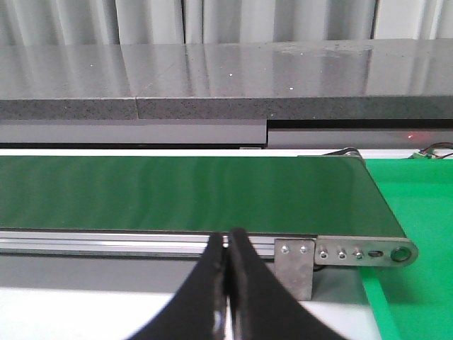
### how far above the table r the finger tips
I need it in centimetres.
The tips are 17.8 centimetres up.

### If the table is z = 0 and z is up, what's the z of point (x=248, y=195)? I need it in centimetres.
Its height is 7.0 centimetres.

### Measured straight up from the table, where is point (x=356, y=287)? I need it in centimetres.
It's 0.0 centimetres up.

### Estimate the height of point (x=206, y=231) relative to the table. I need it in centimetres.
It's 7.0 centimetres up.

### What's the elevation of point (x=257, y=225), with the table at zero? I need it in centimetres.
Its height is 7.0 centimetres.

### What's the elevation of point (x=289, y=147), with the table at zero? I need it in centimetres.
It's 0.0 centimetres up.

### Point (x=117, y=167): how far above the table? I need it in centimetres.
Its height is 7.1 centimetres.

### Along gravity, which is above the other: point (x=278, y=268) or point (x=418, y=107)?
It's point (x=418, y=107).

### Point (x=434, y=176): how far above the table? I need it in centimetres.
It's 1.6 centimetres up.

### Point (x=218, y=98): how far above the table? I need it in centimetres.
It's 9.5 centimetres up.

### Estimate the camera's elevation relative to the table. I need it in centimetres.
It's 25.9 centimetres up.

